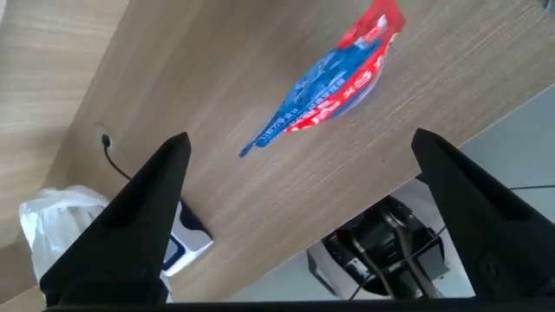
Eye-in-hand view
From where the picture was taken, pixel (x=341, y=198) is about 39.0 cm away.
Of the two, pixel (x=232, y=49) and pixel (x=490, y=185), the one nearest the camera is pixel (x=490, y=185).
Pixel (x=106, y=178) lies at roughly 57.6 cm from the camera.
